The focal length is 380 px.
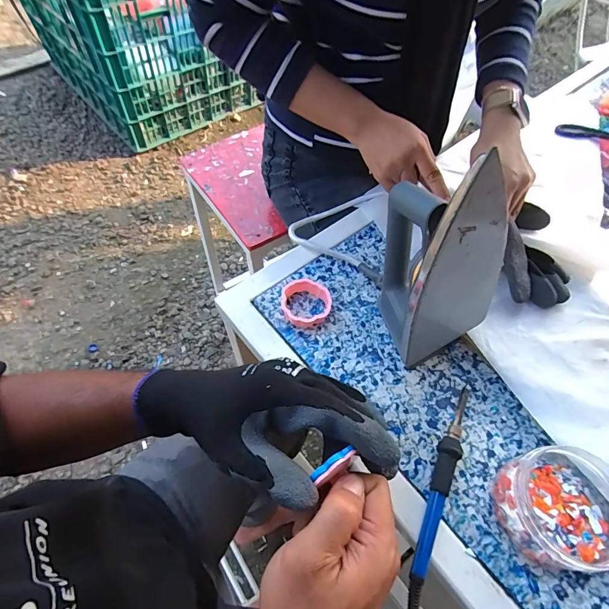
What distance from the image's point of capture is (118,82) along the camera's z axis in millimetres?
1618

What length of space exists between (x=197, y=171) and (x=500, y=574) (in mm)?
777

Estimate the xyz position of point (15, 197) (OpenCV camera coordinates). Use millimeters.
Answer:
(-1318, -490, 1713)

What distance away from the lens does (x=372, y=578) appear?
0.690 ft

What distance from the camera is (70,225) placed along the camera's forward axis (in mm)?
1581

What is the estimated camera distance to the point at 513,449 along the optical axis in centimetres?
37.2

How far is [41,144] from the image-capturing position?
1945 millimetres

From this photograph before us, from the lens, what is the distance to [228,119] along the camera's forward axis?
2.08m

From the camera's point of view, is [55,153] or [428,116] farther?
[55,153]

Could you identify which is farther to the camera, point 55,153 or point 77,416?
point 55,153

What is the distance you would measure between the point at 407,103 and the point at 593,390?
40.1 cm

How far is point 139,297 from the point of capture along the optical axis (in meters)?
1.39

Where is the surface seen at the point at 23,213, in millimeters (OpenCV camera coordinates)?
(-1232, -397, 1645)

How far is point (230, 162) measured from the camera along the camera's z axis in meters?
0.78

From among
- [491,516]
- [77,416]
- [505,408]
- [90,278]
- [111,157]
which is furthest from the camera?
[111,157]

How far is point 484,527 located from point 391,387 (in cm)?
14.6

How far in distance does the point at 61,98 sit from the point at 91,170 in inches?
30.80

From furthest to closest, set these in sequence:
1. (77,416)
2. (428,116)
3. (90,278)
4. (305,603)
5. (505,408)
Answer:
(90,278) > (428,116) > (505,408) > (77,416) > (305,603)

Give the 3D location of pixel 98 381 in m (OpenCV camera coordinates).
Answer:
(-0.179, 0.067, 0.326)

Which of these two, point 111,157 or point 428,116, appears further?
point 111,157

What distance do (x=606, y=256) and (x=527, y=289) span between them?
0.494 ft

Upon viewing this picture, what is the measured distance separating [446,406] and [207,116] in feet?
6.79

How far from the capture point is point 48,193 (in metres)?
1.71
